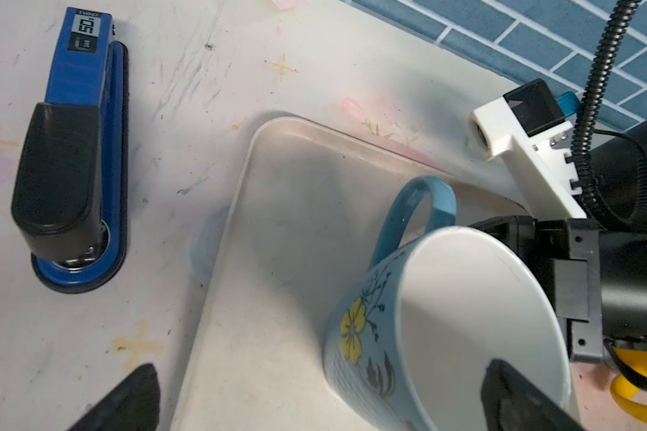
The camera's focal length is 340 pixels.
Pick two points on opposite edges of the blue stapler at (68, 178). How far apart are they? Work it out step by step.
Real span ≈ 15.5 cm
Edges: (68, 292), (70, 7)
Span in the image = sqrt((70 - 68)^2 + (292 - 7)^2) = 285 px
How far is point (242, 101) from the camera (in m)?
0.265
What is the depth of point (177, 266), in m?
0.200
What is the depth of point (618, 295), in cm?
17.7
